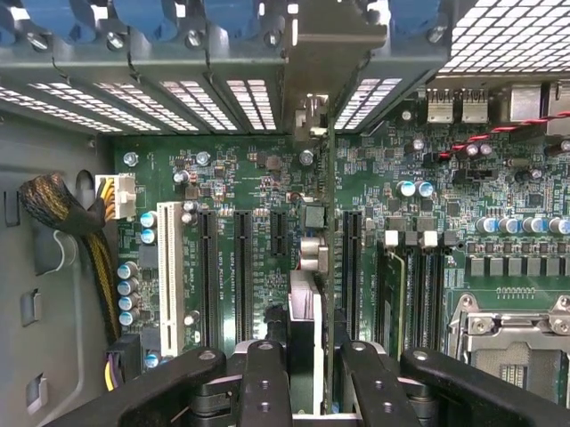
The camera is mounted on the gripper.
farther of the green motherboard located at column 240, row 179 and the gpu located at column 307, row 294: the green motherboard
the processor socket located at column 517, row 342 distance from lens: 19.8 centimeters
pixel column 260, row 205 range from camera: 19.9 centimeters
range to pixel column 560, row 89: 16.4 centimeters
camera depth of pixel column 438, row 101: 17.8 centimeters
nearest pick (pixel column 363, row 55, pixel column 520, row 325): pixel column 363, row 55
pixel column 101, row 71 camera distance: 9.5 centimeters
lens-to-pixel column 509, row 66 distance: 14.8 centimeters
